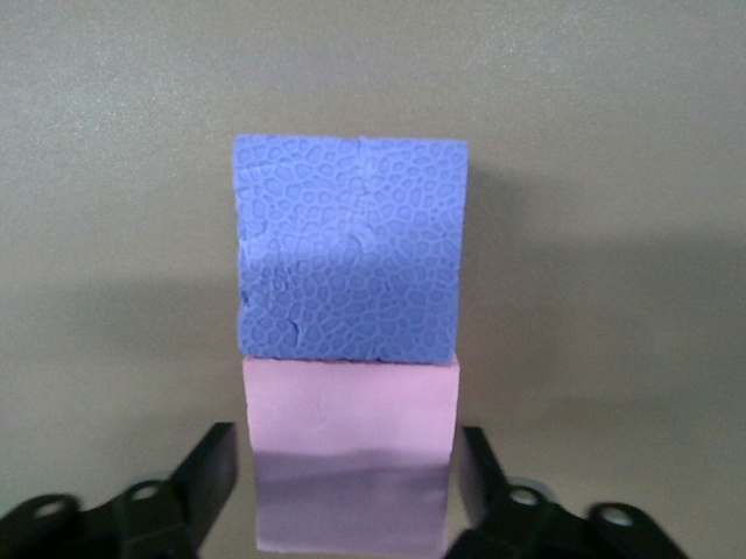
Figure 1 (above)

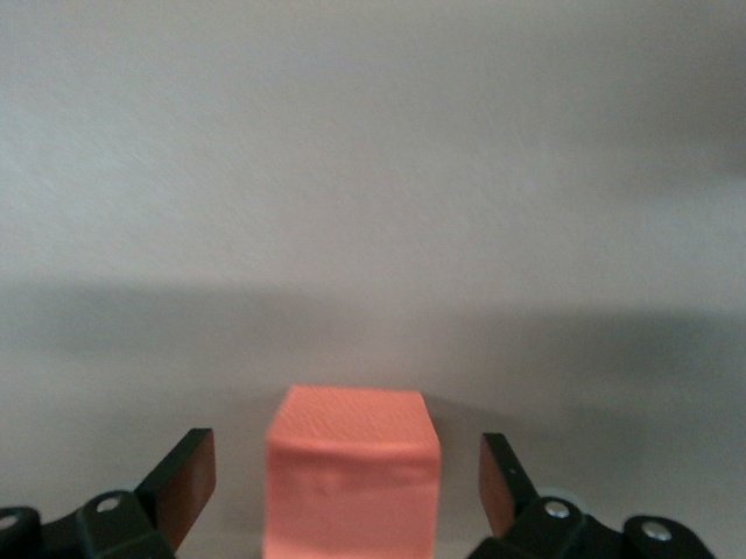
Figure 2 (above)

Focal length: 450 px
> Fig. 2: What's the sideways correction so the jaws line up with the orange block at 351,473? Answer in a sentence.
That's 0.2 centimetres to the right.
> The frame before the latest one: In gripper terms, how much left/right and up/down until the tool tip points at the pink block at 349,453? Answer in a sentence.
Go 0.3 centimetres to the right and 1.7 centimetres up.
